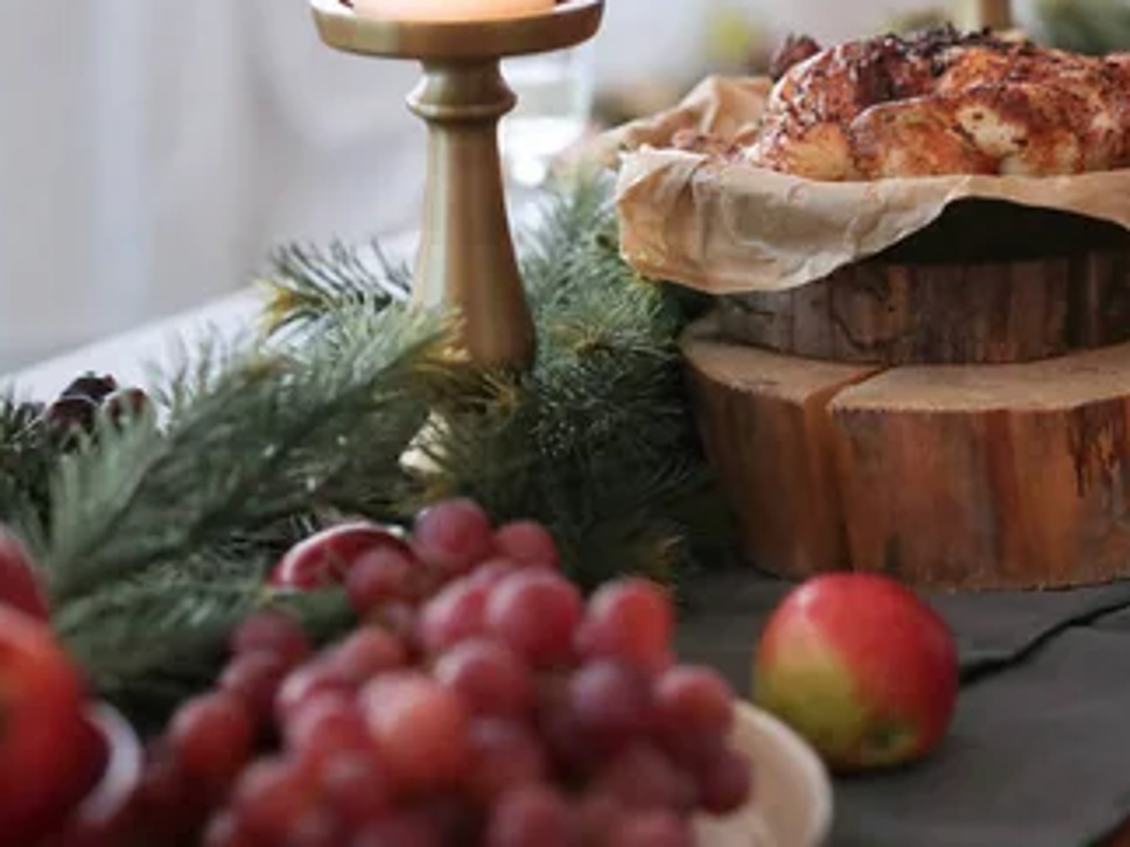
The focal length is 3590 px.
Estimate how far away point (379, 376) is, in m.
1.396
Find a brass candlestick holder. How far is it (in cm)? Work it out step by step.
Pixel: (467, 152)
Edge pixels: (456, 22), (484, 362)
Span in pixels = √((484 − 456)² + (362 − 22)²) = 341 px
True span ≈ 14.2 cm
Depth = focal length × true span ÷ span in pixels = 3590 × 14.2 ÷ 341 = 149.5 cm
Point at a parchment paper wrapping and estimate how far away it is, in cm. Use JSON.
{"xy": [865, 218], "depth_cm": 149.7}
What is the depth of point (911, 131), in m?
1.527
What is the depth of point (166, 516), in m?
1.308
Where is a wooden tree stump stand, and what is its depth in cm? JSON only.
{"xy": [949, 463], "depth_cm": 149.4}
